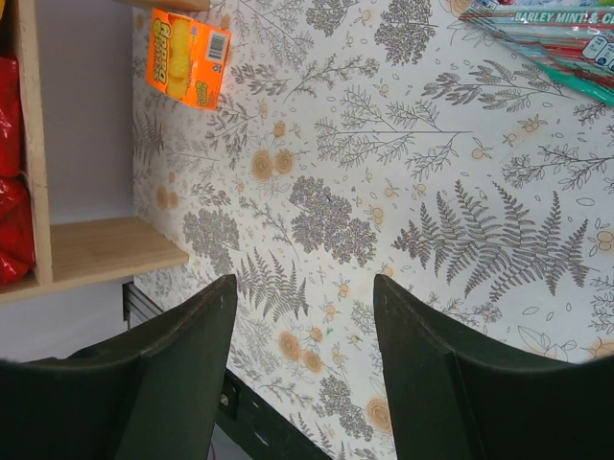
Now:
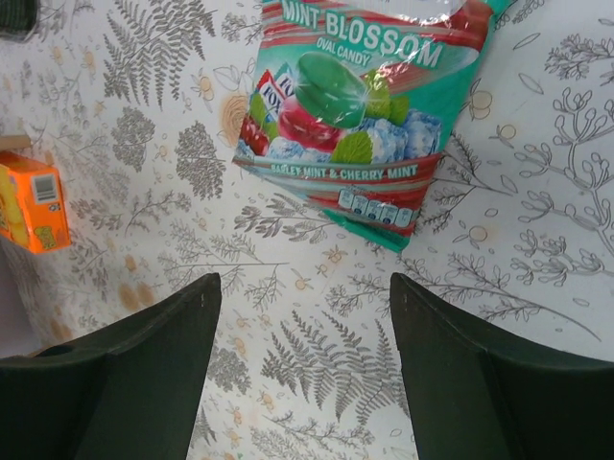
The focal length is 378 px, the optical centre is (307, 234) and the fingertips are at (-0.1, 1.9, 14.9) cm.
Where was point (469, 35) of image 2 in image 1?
out of view
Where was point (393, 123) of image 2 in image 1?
out of view
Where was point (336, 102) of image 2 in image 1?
out of view
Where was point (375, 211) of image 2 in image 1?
out of view
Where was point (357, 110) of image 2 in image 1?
out of view
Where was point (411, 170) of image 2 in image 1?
out of view
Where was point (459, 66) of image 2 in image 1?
out of view
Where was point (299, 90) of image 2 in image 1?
out of view
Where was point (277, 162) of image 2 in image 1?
[526, 9]
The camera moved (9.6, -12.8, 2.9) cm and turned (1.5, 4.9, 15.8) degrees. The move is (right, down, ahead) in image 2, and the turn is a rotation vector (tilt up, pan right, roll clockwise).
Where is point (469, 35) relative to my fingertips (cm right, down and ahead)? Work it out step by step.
Match in image 1: out of view, so can't triangulate
Depth by eye ≈ 15.9 cm
Right of the camera ≈ 6.9 cm
Down from the camera ≈ -8.5 cm
Offset = (right, down, depth) − fingertips = (6.9, -8.5, 15.9) − (-0.1, 1.9, 14.9) = (7.0, -10.4, 1.0) cm
Would the fingertips close on that exact spot? no
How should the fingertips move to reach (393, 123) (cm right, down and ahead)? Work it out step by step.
Match in image 1: out of view, so can't triangulate
Depth by eye ≈ 18.2 cm
Right of the camera = (x − centre x) × depth ÷ focal length = (393 − 307) × 18.2 ÷ 378 = 4.1 cm
Down from the camera = (y − centre y) × depth ÷ focal length = (123 − 234) × 18.2 ÷ 378 = -5.3 cm
Offset = (right, down, depth) − fingertips = (4.1, -5.3, 18.2) − (-0.1, 1.9, 14.9) = (4.2, -7.2, 3.3) cm
Would the fingertips close on that exact spot? no
